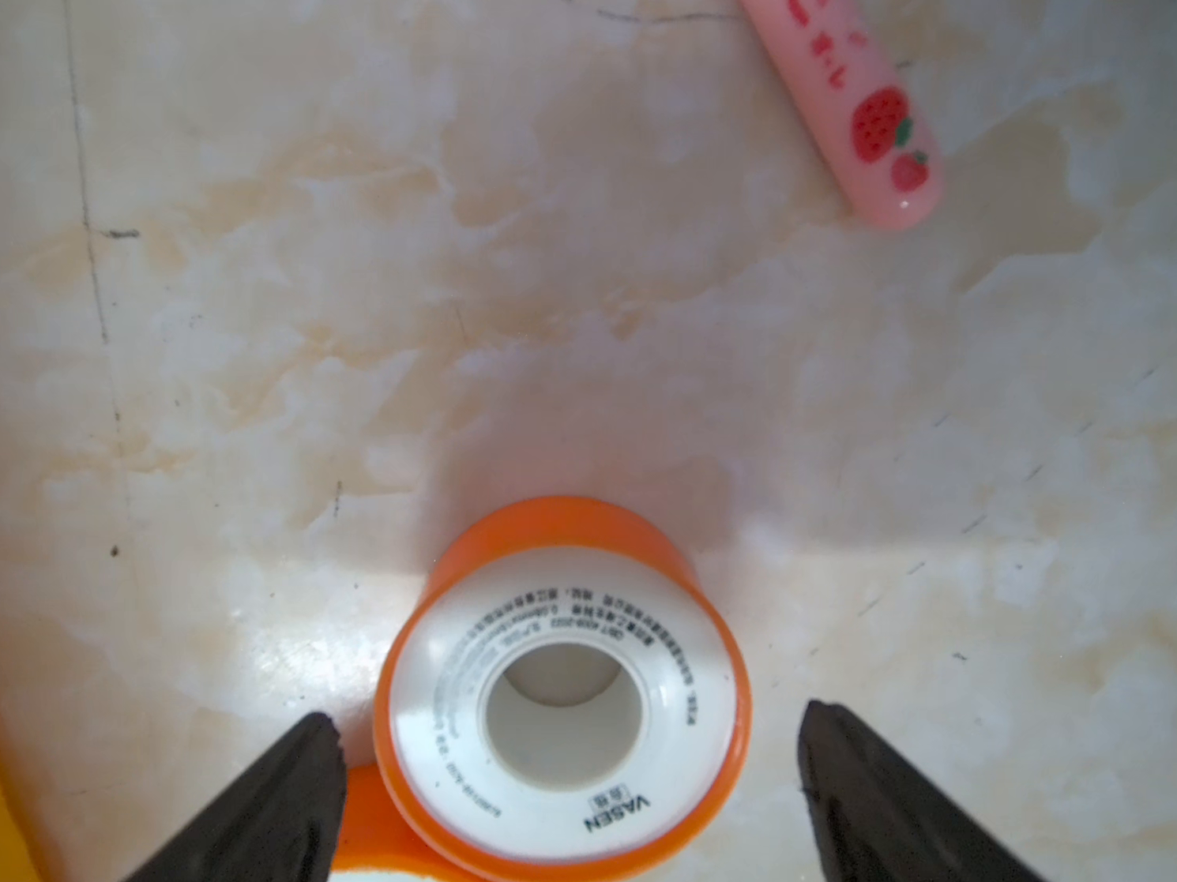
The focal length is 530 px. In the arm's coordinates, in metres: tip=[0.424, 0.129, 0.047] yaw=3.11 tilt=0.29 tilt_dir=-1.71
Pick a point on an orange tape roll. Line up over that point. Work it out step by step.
Orange tape roll: at (636, 718)
Going straight down, the gripper lands at: (573, 638)
Offset right in the image ≈ 0.012 m
Offset up in the image ≈ -0.006 m
Image right, in the arm's axes = (cos(yaw), sin(yaw)) = (cos(3.11), sin(3.11)) = (-1.000, 0.032)
Image up, in the arm's axes = (-sin(yaw), cos(yaw)) = (-0.032, -1.000)
Move = offset right * image right + offset up * image up = 0.012 * (-1.000, 0.032) + (-0.006) * (-0.032, -1.000) = (-0.012, 0.006) m
New position = tip + move = (0.424, 0.129) + (-0.012, 0.006) = (0.412, 0.135) m
Distance to move = sqrt((-0.012)^2 + 0.006^2) = 0.013 m
Lined up before the move (within 0.02 m)? 0.013 < 0.02, so yes
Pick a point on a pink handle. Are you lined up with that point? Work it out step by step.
Pink handle: at (878, 145)
Going straight down, the gripper lands at: (573, 638)
Offset right in the image ≈ 0.054 m
Offset up in the image ≈ 0.098 m
Image right, in the arm's axes = (cos(yaw), sin(yaw)) = (cos(3.11), sin(3.11)) = (-1.000, 0.032)
Image up, in the arm's axes = (-sin(yaw), cos(yaw)) = (-0.032, -1.000)
Move = offset right * image right + offset up * image up = 0.054 * (-1.000, 0.032) + 0.098 * (-0.032, -1.000) = (-0.057, -0.096) m
New position = tip + move = (0.424, 0.129) + (-0.057, -0.096) = (0.367, 0.033) m
Distance to move = sqrt((-0.057)^2 + (-0.096)^2) = 0.112 m
Lined up (within 0.02 m)? 0.112 >= 0.02, so no
